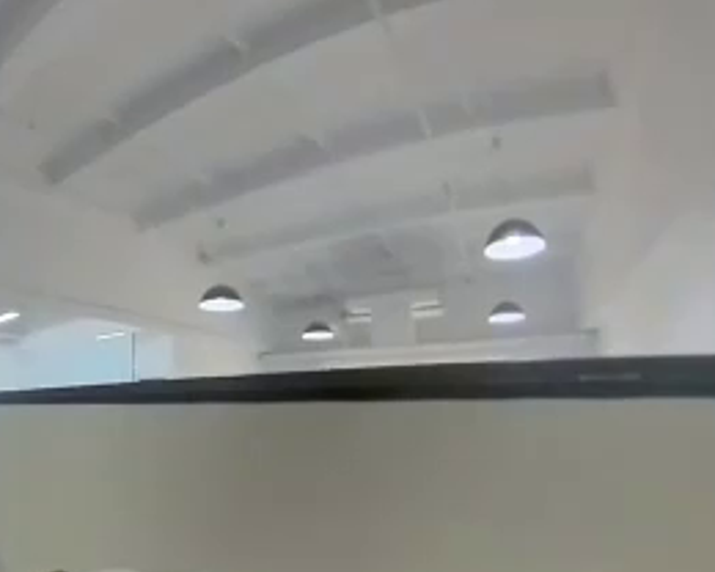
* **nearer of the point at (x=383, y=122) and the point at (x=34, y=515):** the point at (x=34, y=515)
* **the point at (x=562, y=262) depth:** 5.8 m
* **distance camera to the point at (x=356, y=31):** 3.2 m
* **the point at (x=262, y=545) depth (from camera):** 0.3 m
